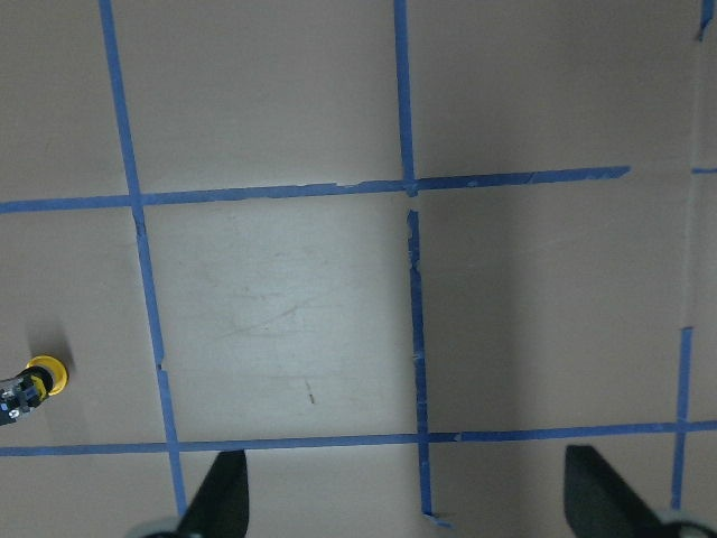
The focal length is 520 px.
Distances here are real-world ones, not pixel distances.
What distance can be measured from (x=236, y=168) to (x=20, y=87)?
19.3 cm

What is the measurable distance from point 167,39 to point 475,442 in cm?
44.8

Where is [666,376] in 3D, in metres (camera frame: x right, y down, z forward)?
(0.278, 0.096, 0.474)

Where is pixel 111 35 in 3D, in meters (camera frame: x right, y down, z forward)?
(-0.206, -0.194, 0.427)

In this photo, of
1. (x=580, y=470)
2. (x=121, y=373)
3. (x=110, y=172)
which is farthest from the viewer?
(x=121, y=373)

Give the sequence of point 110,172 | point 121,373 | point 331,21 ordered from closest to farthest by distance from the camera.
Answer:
point 331,21 → point 110,172 → point 121,373

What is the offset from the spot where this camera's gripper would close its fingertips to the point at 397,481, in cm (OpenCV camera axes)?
(2.2, 14.7, 34.5)

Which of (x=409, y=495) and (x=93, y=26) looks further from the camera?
(x=409, y=495)

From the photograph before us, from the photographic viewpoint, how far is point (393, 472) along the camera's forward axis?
50.3cm

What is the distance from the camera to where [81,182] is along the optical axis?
0.452 meters

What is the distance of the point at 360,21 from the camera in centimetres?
42.0

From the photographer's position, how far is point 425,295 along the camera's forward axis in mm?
465

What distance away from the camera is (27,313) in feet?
1.572

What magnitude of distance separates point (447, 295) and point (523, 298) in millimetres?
68

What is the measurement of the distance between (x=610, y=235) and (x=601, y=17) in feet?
0.582

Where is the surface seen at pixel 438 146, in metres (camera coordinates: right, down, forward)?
(0.065, -0.105, 0.438)

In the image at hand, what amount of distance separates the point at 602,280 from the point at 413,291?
16.5 centimetres

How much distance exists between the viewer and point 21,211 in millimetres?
459

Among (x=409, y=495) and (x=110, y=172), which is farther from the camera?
(x=409, y=495)

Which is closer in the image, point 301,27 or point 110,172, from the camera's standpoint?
point 301,27

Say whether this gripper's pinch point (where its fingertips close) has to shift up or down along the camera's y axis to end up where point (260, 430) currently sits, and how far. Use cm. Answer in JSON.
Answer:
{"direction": "down", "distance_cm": 9.6}

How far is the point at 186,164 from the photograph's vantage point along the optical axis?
1.467 feet

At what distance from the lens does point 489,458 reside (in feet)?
1.630

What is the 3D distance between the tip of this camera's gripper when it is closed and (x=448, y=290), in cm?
31.3

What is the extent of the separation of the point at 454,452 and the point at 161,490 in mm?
290

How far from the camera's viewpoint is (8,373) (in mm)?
493

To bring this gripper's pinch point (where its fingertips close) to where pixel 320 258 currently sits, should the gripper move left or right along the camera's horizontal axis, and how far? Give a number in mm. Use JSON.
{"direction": "left", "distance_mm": 49}
